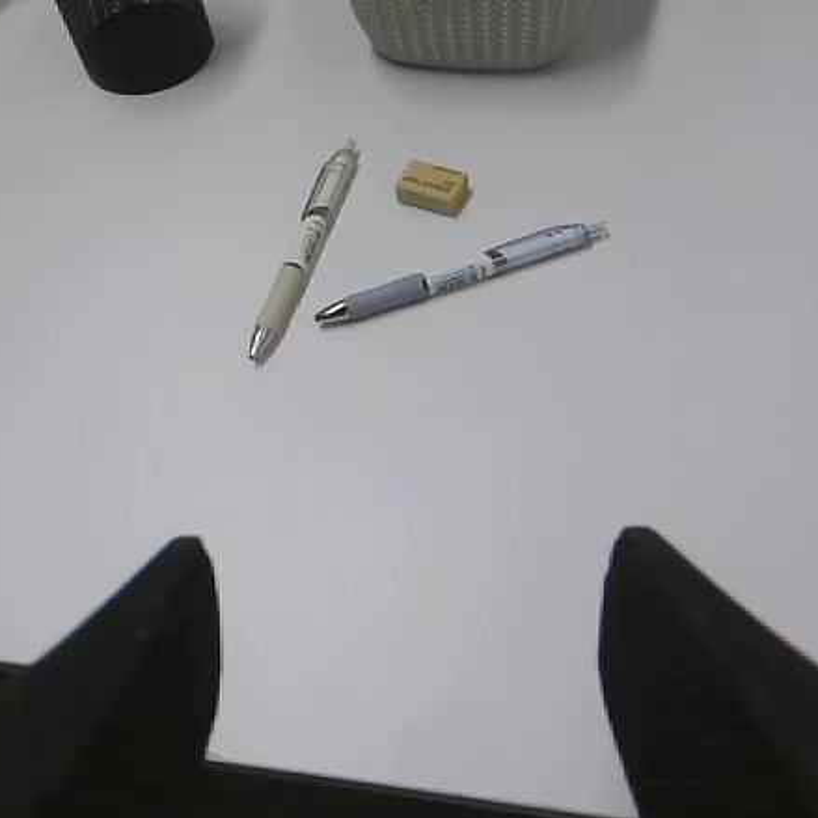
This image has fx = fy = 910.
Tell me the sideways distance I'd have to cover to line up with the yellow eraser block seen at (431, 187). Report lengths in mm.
Right: 16 millimetres.
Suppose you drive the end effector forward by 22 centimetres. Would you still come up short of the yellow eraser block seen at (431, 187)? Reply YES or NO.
YES.
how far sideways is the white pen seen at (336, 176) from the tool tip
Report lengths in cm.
Left: 3.1 centimetres.
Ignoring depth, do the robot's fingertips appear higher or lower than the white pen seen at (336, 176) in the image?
Lower.
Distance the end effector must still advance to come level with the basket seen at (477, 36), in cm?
Roughly 42.0 centimetres.
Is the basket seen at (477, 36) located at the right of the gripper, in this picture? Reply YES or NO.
YES.
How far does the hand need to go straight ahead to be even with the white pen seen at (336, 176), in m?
Roughly 0.374 metres.
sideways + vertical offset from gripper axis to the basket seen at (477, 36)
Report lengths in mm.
Right: 43 millimetres / up: 53 millimetres.
